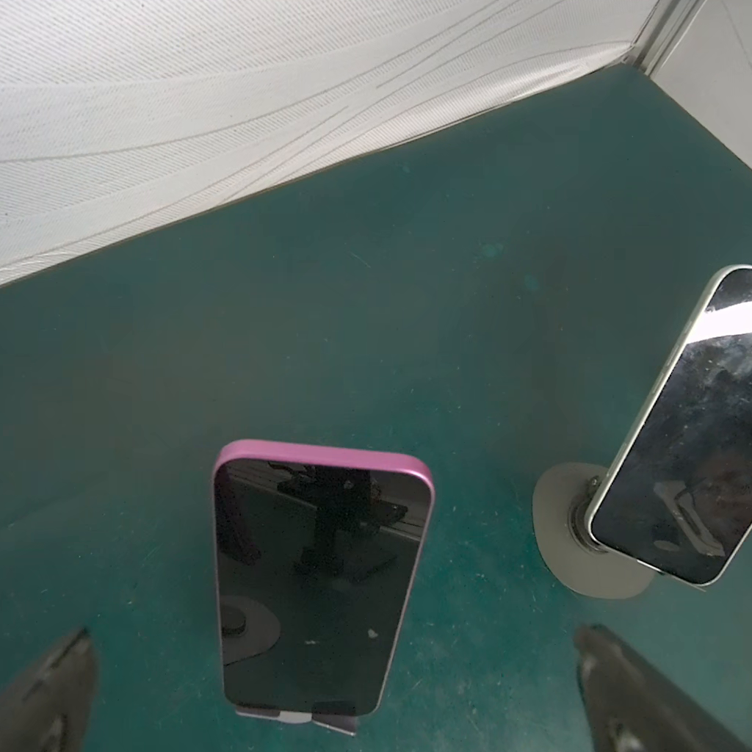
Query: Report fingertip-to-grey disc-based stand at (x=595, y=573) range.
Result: 28.2 centimeters.
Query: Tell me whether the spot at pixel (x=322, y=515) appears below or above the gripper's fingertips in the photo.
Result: Above.
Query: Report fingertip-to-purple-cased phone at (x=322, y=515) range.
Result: 6.7 centimeters.
